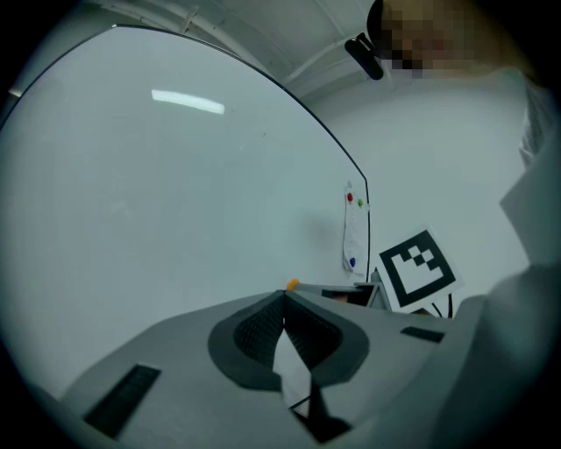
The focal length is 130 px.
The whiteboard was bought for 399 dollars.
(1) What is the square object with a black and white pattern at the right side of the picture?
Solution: It is a printed marker with a black and white blocky pattern, like those used for camera tracking.
(2) In three-dimensional space, how far apart are the spot at (323, 291) and the spot at (331, 213)?
Solution: 23.8 centimetres.
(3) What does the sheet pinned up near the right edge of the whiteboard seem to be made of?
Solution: Paper
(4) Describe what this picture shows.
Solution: A fisheye view from a gripper facing a large whiteboard, with a small sheet held up by colored magnets, a black and white patterned marker to the right, and part of a person at the top right.
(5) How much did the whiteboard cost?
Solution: 399 dollars
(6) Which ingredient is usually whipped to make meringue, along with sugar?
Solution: Egg whites
